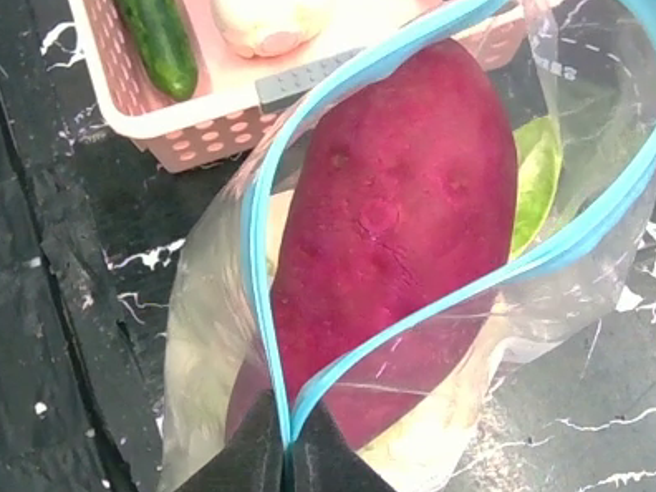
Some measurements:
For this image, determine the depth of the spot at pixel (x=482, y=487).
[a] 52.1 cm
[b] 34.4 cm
b
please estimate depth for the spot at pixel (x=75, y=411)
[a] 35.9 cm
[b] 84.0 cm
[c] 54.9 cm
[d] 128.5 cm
a
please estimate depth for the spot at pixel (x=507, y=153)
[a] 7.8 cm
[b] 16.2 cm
b
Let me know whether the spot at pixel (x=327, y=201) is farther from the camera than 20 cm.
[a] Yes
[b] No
b
